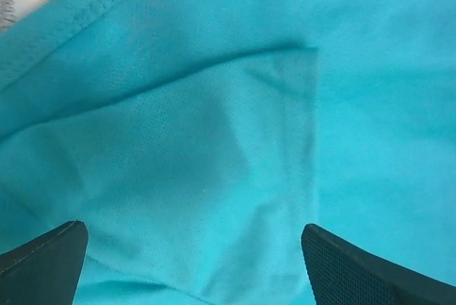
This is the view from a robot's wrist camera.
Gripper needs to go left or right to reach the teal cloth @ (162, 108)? Left
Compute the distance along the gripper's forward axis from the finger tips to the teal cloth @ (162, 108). Around 1.7 inches
